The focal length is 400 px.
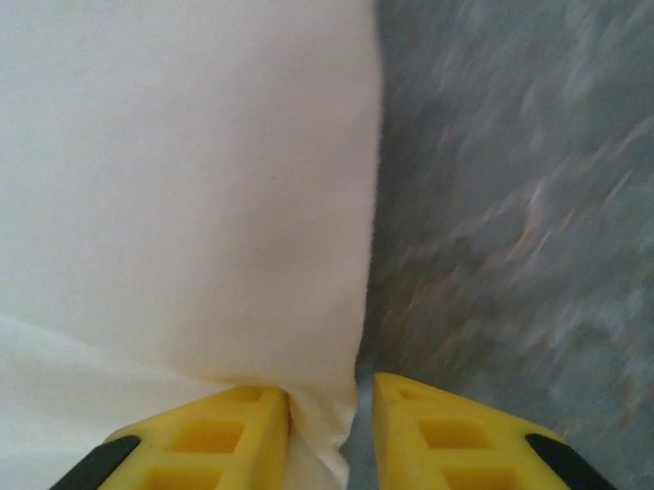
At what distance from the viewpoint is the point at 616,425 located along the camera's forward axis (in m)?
0.094

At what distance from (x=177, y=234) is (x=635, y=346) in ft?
0.356

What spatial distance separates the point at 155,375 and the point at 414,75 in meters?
0.096

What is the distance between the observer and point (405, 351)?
0.318 feet

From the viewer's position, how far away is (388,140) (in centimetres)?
8.7

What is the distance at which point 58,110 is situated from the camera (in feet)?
0.306

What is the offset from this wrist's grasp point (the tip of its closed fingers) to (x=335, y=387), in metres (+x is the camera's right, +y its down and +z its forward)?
(0.001, 0.001, 0.004)

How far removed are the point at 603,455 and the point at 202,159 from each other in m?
0.119

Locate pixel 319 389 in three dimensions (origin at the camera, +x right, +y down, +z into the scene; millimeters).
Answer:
(-3, 36, 97)

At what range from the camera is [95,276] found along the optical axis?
101 millimetres

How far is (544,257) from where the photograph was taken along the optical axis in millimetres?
87

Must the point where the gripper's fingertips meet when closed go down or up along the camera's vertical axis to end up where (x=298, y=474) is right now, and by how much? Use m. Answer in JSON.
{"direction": "down", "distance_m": 0.021}

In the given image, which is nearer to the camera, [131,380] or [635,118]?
[635,118]

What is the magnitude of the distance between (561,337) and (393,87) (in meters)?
0.068

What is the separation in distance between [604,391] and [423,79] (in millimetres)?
83

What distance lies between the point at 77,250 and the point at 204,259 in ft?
0.112

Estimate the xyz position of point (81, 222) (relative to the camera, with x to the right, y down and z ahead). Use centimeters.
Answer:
(-6.2, -0.5, 9.9)

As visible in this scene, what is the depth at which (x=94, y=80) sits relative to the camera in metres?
0.091

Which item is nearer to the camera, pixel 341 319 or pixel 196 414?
pixel 196 414

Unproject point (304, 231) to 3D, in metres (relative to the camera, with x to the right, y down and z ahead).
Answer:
(-0.006, -0.002, 0.092)

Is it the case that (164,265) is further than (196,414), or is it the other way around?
(164,265)

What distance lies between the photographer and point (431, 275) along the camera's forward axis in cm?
9.2

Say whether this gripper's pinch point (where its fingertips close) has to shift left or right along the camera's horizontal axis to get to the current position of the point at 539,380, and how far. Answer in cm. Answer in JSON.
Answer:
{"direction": "right", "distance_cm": 4.9}

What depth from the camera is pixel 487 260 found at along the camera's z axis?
8.9 centimetres

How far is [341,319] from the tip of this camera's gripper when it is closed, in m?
0.017
